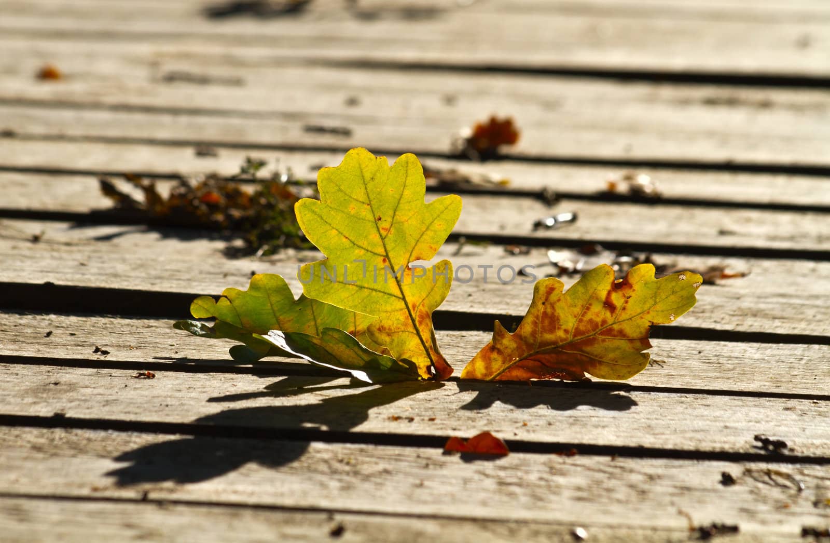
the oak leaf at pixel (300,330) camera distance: 35.0 centimeters
